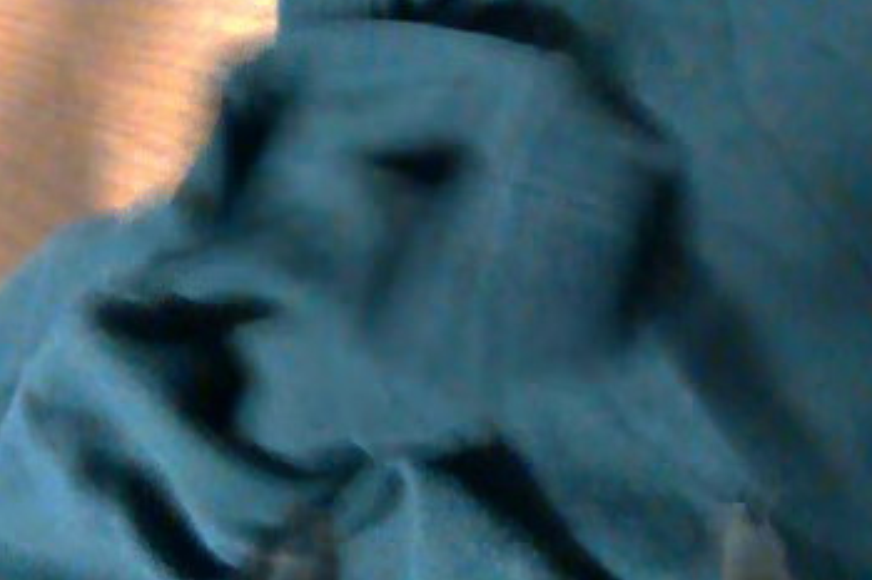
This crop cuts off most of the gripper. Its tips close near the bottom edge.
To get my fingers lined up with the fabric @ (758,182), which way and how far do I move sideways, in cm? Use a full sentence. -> Lining my fingers up with the fabric @ (758,182) takes a sideways move of 4 cm right.
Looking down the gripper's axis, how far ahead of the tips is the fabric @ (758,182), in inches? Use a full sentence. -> The forward distance from the fingertips along the gripper's pointing direction to the fabric @ (758,182) is 2 in.
